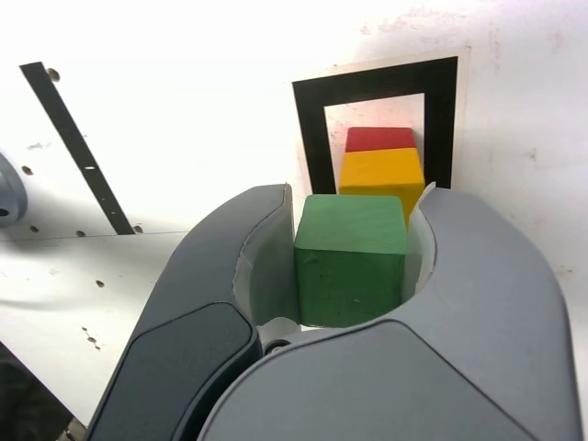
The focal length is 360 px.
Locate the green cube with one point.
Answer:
[351,260]

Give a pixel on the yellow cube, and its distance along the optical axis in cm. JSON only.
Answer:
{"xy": [381, 174], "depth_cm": 17.6}

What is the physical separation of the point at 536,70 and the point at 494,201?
0.086 meters

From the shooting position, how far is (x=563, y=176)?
0.755ft

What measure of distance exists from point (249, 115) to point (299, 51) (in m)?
0.053

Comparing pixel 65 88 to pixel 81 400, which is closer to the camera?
pixel 65 88

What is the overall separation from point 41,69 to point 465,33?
27.6cm

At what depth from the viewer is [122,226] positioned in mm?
324

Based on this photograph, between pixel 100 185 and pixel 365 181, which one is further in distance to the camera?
pixel 100 185

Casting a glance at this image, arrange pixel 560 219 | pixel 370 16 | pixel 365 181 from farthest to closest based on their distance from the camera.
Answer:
pixel 560 219 > pixel 370 16 > pixel 365 181

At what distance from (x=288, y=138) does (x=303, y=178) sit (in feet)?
0.107

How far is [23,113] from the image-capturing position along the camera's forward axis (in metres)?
0.273

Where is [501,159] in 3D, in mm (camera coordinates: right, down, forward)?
(136, -40, 230)

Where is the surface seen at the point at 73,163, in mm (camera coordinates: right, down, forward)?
(-179, -47, 293)

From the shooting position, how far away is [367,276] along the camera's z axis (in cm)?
11.5

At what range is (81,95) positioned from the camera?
25.6 cm

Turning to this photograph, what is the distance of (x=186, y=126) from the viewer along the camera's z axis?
256mm

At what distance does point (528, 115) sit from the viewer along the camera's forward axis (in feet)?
0.698

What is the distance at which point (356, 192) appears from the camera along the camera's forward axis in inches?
6.83
